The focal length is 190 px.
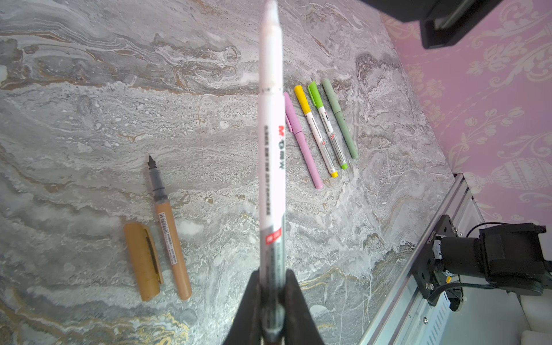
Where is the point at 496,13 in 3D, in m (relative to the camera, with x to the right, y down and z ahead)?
(0.500, -0.326, 0.434)

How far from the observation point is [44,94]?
0.158 m

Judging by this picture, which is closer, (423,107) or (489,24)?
(489,24)

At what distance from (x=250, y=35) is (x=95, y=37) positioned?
182 millimetres

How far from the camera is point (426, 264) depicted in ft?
1.174

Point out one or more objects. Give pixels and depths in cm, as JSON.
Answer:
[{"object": "white-barrelled pen", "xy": [271, 149], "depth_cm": 7.1}, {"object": "uncapped tan pen", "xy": [169, 236], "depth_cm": 16.9}]

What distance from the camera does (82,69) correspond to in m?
0.174

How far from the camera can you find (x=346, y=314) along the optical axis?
25.4 cm

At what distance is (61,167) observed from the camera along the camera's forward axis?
0.501 ft

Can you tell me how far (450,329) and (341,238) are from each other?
0.993ft

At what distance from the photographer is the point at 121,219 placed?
0.164 metres

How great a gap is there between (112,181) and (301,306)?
0.594 feet

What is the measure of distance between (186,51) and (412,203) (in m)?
0.466

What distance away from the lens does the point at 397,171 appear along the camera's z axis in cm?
39.8

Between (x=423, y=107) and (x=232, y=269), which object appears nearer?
(x=232, y=269)

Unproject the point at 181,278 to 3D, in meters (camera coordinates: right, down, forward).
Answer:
(-0.080, 0.088, 0.168)

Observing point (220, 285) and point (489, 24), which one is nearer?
point (220, 285)

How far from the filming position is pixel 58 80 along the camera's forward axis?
0.164 meters
